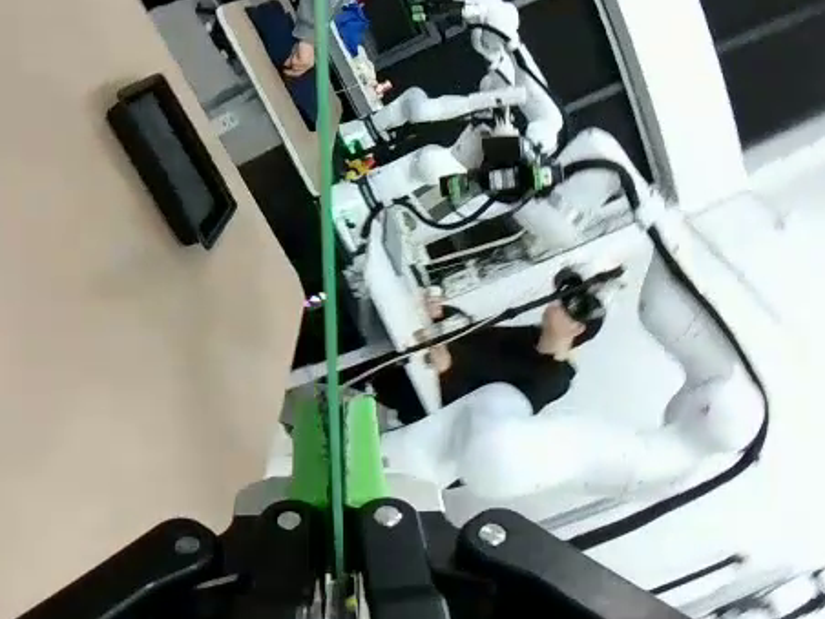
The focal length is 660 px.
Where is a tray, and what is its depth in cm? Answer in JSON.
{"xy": [170, 163], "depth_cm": 70.9}
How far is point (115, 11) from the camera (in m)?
0.74
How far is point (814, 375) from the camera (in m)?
2.70
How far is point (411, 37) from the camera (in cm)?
444.7
